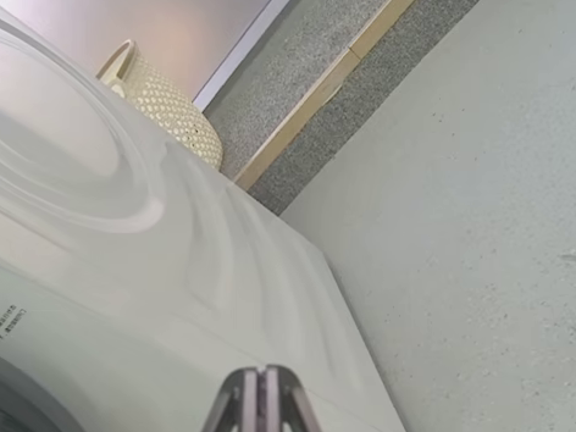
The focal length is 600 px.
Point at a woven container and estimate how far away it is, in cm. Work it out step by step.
Position in the image: (132, 76)
Edges: (111, 56), (220, 143)
Span in pixels = sqrt((220 - 111)**2 + (143 - 56)**2) = 139 px
True span ~ 24.5 cm
Depth = focal length * true span / span in pixels = 600 * 24.5 / 139 = 105.8 cm
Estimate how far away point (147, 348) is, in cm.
43.6
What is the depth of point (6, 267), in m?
0.379
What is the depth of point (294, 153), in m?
1.100
